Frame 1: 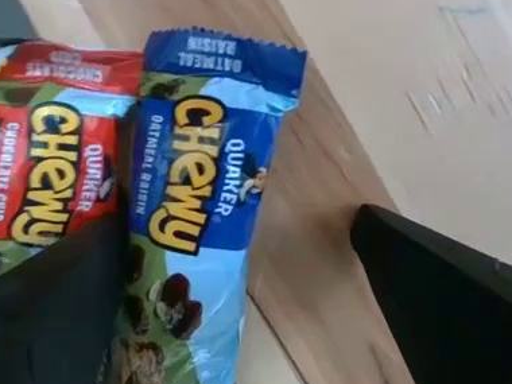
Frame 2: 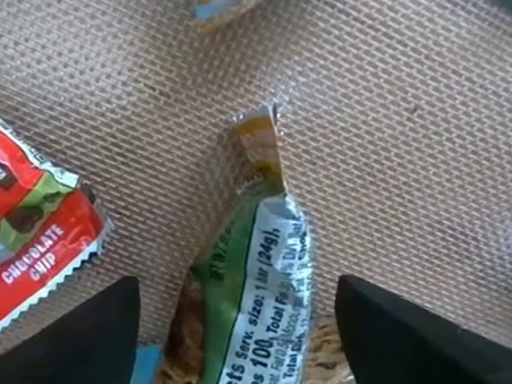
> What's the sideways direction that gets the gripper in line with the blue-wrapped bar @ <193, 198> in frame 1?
Left.
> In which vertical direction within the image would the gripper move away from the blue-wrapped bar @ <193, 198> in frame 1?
Down.
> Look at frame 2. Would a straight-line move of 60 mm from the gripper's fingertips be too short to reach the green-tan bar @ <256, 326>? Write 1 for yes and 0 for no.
0
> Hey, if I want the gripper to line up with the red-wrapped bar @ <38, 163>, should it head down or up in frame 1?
Up.
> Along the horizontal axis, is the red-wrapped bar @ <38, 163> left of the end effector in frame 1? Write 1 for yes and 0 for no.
1
